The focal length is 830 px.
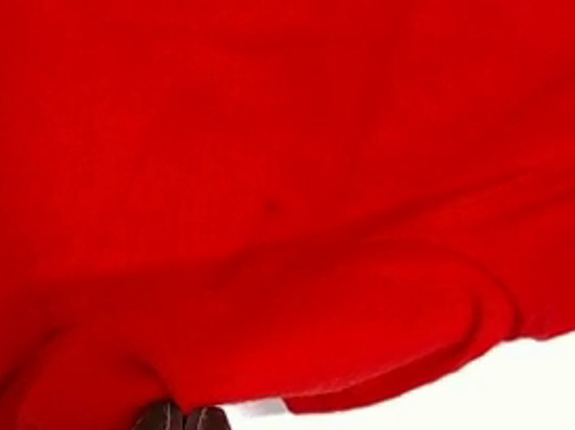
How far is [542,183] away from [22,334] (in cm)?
16.7

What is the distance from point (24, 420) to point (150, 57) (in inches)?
3.75

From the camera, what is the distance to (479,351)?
27.3 cm

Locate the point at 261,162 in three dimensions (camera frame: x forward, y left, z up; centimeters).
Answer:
(22.6, 0.7, 1.4)

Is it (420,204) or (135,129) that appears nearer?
(135,129)

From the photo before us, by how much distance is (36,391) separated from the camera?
7.73 inches

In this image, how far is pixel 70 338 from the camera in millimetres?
206

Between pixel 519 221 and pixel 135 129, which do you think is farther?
pixel 519 221

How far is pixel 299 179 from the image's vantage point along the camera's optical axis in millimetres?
231

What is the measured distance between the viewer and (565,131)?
27.4 centimetres

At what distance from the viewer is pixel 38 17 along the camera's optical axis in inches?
7.71

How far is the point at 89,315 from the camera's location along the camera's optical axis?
0.210m

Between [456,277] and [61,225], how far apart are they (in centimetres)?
12.3

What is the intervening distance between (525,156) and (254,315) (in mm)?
103

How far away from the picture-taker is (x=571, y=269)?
0.287 m

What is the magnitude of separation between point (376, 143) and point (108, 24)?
8.3cm

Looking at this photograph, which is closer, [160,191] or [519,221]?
[160,191]

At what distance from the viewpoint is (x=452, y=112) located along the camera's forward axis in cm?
25.3

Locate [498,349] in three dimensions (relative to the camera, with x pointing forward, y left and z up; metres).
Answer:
(0.296, -0.075, -0.048)

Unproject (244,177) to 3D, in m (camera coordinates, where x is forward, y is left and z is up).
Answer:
(0.224, 0.012, 0.010)
